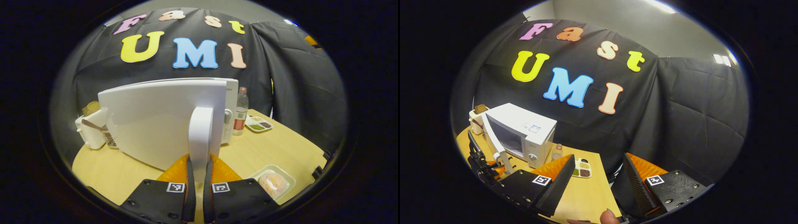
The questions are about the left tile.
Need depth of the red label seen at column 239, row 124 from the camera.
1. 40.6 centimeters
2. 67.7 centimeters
1

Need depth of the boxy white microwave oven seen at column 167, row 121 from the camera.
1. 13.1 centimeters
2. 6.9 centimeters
1

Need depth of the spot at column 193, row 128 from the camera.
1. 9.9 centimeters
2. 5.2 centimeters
1

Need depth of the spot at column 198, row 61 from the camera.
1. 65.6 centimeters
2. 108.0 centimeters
1

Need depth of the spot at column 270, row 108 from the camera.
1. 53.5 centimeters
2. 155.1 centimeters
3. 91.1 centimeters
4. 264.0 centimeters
3

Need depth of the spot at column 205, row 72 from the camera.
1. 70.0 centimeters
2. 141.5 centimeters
1

